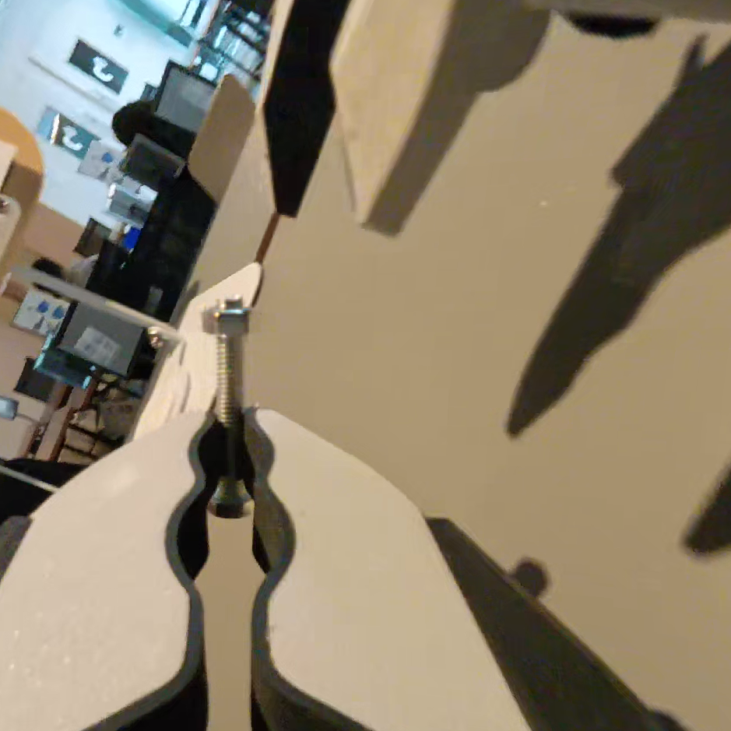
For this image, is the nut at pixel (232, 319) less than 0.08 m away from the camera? Nope.
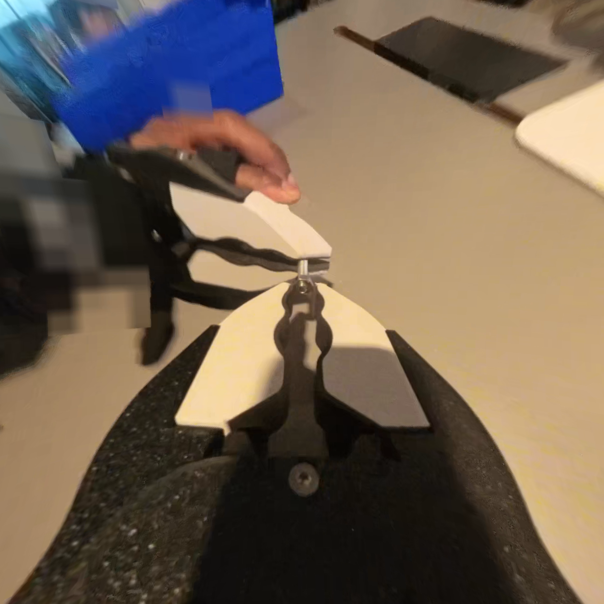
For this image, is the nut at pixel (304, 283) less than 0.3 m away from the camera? Yep.
